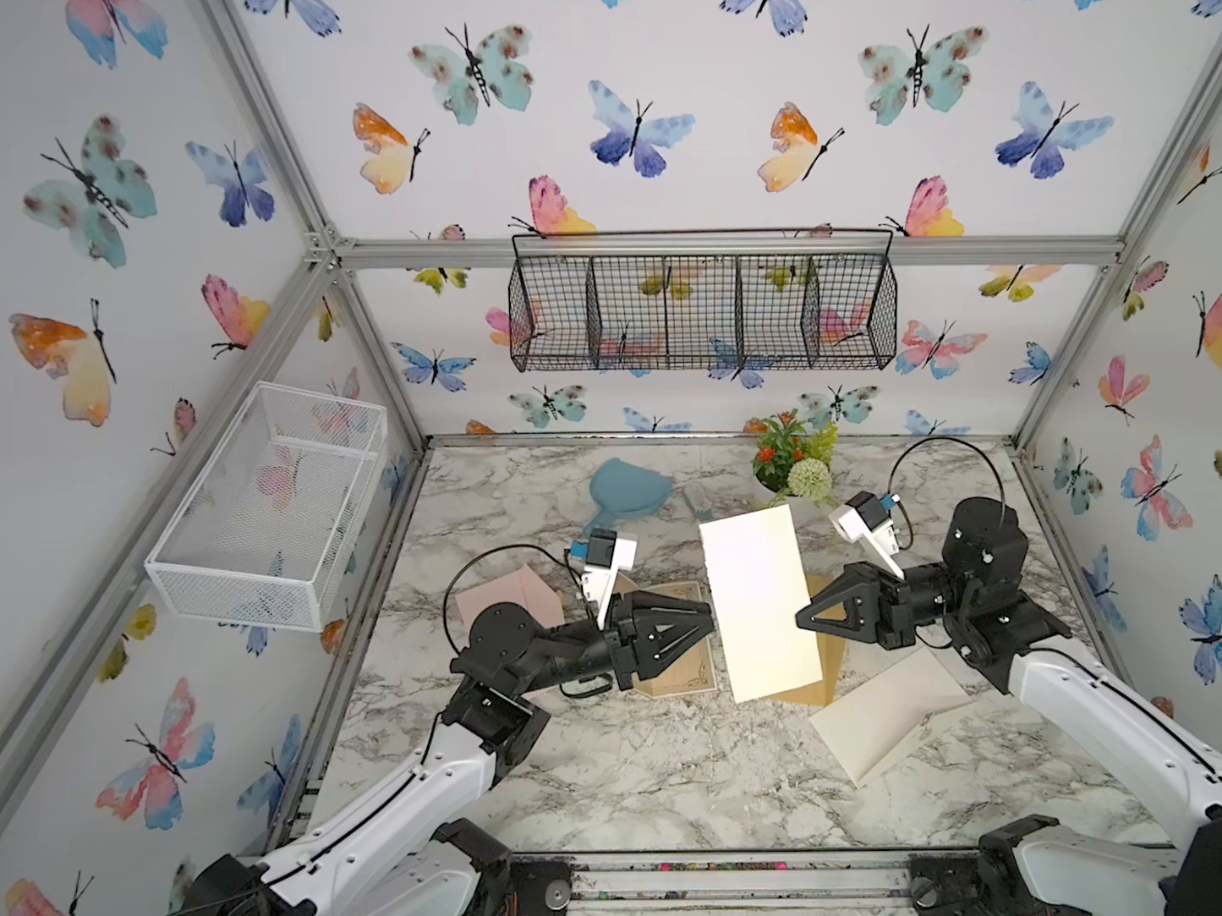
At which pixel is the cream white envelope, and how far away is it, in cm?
(860, 728), 88.2 cm
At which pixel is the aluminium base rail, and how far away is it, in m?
(638, 896), 0.765 m
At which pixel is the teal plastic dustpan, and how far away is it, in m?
(620, 486), 1.166 m
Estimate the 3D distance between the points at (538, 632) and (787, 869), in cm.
46.5
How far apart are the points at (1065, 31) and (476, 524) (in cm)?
107.7
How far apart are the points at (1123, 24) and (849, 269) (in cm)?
40.5
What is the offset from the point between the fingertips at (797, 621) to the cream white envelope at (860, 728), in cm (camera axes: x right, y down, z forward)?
12.8, 19.3, 23.8
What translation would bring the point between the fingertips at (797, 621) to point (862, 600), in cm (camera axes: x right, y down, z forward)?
6.4, -2.3, -0.7
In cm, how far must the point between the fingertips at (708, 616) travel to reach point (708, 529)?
8.7
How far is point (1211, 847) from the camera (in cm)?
40.4
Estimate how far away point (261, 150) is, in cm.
82.5
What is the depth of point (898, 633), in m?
0.610
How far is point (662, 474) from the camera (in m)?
1.194
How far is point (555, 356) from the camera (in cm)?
100.1
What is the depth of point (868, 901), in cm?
76.2
